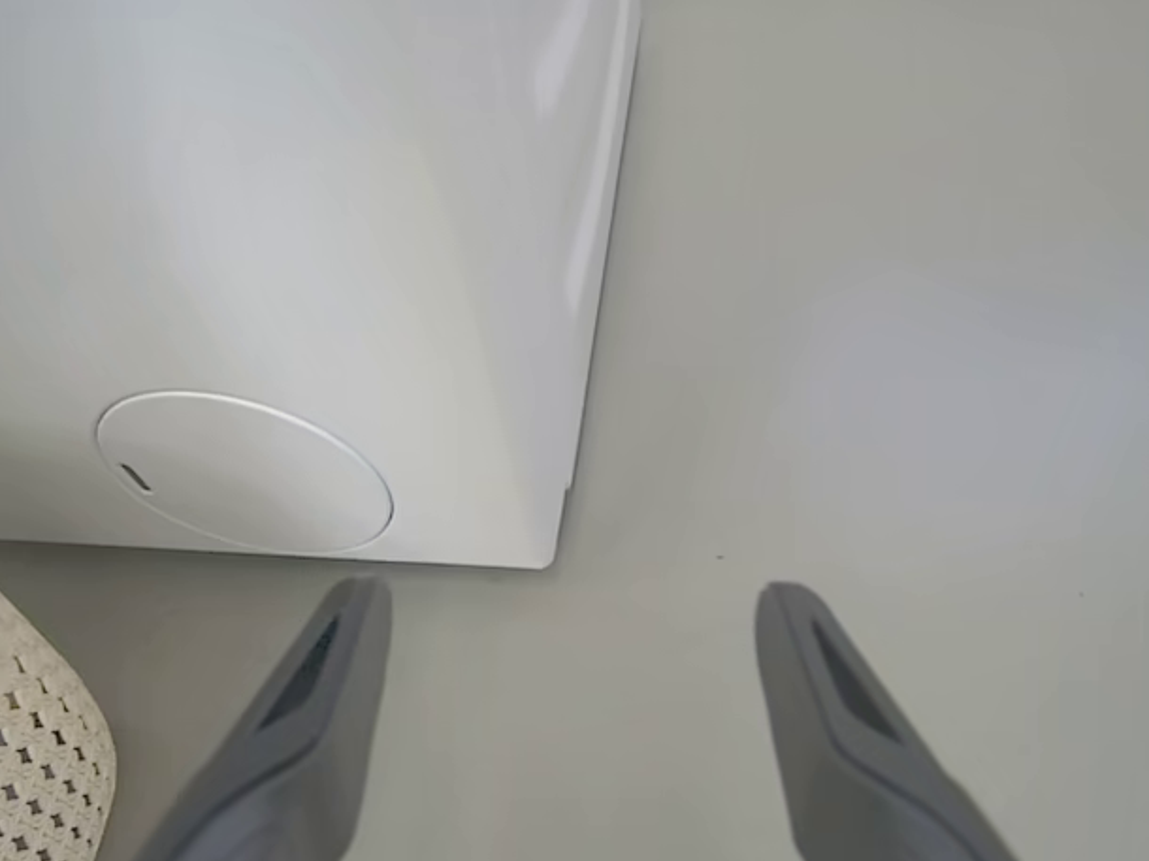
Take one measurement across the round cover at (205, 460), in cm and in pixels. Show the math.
Actual span ≈ 10.3 cm
Endpoints: (96, 424), (391, 523)
Apparent span = √((391 - 96)² + (523 - 424)²) = 311 px
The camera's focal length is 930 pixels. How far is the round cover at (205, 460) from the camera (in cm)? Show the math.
Distance from the camera = focal length × actual span / apparent span = 930 × 10.3 / 311 = 30.8 cm
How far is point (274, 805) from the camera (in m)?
0.07
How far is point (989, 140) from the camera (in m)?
0.51
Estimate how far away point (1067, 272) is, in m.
0.44
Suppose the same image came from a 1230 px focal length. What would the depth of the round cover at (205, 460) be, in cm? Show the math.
Distance from the camera = focal length × actual span / apparent span = 1230 × 10.3 / 311 = 40.7 cm
